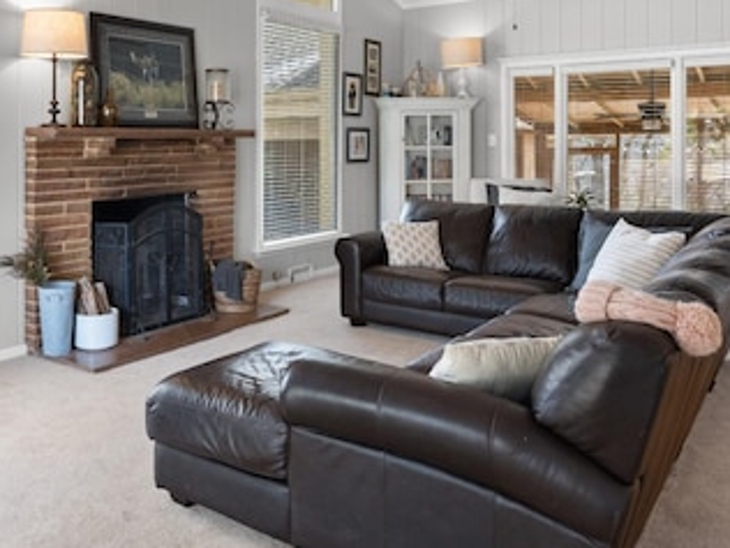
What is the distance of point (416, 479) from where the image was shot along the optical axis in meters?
2.10

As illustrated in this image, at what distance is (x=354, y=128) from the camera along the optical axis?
7448mm

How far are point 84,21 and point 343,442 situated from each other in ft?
10.0

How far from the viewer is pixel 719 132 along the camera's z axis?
6998mm

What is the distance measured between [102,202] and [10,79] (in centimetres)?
96

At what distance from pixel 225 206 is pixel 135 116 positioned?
1.11 metres

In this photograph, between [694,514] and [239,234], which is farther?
[239,234]

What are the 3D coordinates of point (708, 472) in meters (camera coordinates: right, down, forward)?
(1.25, 0.72, 3.26)

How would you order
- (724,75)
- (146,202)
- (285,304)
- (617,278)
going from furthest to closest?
(724,75)
(285,304)
(146,202)
(617,278)

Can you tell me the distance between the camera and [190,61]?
209 inches

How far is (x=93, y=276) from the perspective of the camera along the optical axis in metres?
4.66

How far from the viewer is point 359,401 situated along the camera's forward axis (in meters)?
2.14

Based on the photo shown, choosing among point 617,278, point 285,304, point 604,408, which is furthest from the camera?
point 285,304

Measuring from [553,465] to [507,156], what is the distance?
20.2 ft

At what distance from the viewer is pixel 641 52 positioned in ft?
23.3

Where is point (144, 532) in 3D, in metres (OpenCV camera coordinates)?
(-0.70, 0.81, 2.48)

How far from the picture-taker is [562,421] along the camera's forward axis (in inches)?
75.9

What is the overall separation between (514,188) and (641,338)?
16.4 feet

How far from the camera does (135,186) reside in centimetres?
486

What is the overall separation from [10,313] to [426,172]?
15.1 ft

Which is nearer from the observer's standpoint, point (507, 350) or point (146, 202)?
point (507, 350)

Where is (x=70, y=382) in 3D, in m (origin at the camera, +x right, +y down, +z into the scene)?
(-1.51, 0.56, 3.89)
